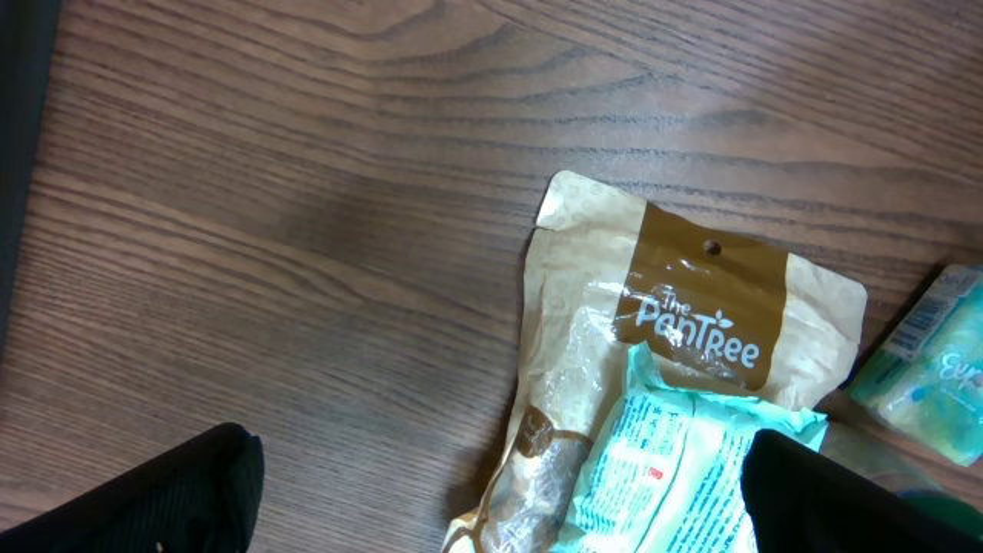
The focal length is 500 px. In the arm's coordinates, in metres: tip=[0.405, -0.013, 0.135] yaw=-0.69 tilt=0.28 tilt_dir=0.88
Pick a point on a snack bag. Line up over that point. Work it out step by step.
Snack bag: pixel (656, 501)
Where the gripper would land: (491, 298)
Error right in the image ≈ 0.066 m
Error up in the image ≈ -0.071 m
Image right, in the arm's axes = (cos(yaw), sin(yaw)) = (cos(-0.69), sin(-0.69)) = (0.771, -0.637)
Image up, in the arm's axes = (-sin(yaw), cos(yaw)) = (0.637, 0.771)
Move = error right * image right + error up * image up = 0.066 * (0.771, -0.637) + (-0.071) * (0.637, 0.771) = (0.006, -0.097) m
Target = tip + move = (0.405, -0.013) + (0.006, -0.097) = (0.411, -0.110) m
Distance to move = sqrt(0.006^2 + (-0.097)^2) = 0.097 m
Already lined up (within 0.02 m)? 0.097 >= 0.02, so no
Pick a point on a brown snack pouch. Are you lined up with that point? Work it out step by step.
Brown snack pouch: pixel (745, 317)
Where the gripper would land: (491, 298)
Error right in the image ≈ 0.107 m
Error up in the image ≈ -0.001 m
Image right, in the arm's axes = (cos(yaw), sin(yaw)) = (cos(-0.69), sin(-0.69)) = (0.771, -0.637)
Image up, in the arm's axes = (-sin(yaw), cos(yaw)) = (0.637, 0.771)
Move = error right * image right + error up * image up = 0.107 * (0.771, -0.637) + (-0.001) * (0.637, 0.771) = (0.082, -0.069) m
Target = tip + move = (0.405, -0.013) + (0.082, -0.069) = (0.487, -0.082) m
Distance to move = sqrt(0.082^2 + (-0.069)^2) = 0.107 m
Lined up (within 0.02 m)? 0.107 >= 0.02, so no
